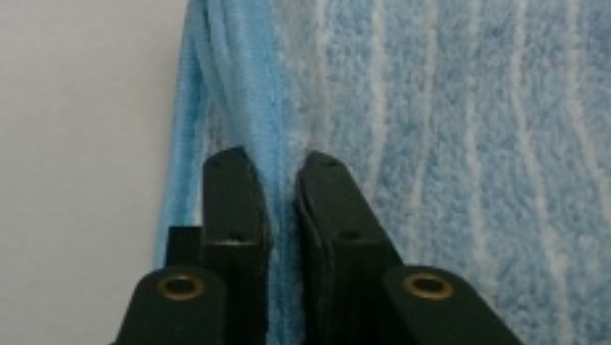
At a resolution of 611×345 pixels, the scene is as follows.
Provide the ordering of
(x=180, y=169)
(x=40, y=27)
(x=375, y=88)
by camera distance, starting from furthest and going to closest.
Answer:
1. (x=40, y=27)
2. (x=180, y=169)
3. (x=375, y=88)

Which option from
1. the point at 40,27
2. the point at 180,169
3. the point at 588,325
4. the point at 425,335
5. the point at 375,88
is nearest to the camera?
the point at 425,335

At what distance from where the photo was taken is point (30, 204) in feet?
0.485

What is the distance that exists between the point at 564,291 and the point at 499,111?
4.3 cm

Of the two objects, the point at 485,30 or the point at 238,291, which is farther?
the point at 485,30

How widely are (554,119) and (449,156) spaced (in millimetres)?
27

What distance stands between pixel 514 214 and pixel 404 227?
20 millimetres

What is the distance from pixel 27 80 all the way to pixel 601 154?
0.154 metres

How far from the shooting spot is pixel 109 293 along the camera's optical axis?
13.8 centimetres

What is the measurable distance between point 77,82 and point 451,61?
0.354 ft

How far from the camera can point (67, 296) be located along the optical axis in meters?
0.137

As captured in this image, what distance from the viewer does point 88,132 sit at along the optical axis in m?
0.160

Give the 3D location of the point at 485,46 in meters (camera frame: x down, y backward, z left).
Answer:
(-0.030, -0.143, -0.042)

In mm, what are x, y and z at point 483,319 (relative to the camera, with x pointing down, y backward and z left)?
(16, -64, -18)

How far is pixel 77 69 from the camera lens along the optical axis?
0.171 m

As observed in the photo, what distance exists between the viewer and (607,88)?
14.3cm

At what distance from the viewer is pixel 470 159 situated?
0.124 meters

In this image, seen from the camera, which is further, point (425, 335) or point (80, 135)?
point (80, 135)

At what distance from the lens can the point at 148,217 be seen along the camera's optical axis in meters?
0.148

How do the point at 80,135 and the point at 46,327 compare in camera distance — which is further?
the point at 80,135

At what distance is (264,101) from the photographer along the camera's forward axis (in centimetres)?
9.2

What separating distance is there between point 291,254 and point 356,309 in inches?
0.55

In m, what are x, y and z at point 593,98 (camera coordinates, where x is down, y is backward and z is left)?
(-0.017, -0.140, -0.064)
